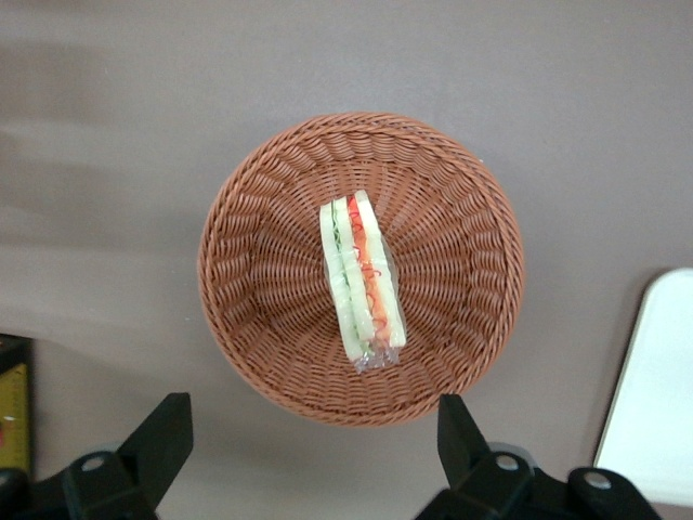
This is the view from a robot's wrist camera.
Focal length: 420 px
- Depth check: which is nearer the camera, the sandwich at pixel <364, 281> or the basket at pixel <239, 272>?
Options: the sandwich | the basket
- the sandwich
- Looking at this photo, what's the depth of the point at <616, 387>?
Options: 27.7 cm | 45.3 cm
- 45.3 cm
- Is the point at <173, 287> less than 34 cm from the camera?
Options: No | Yes
- No
